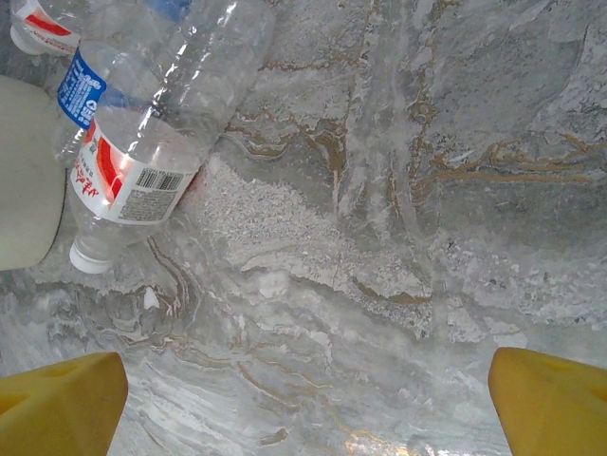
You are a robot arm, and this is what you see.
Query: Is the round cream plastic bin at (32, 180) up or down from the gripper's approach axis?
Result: Down
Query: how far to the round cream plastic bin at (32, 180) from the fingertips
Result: About 0.406m
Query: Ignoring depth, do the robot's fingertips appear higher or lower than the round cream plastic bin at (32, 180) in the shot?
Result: Lower
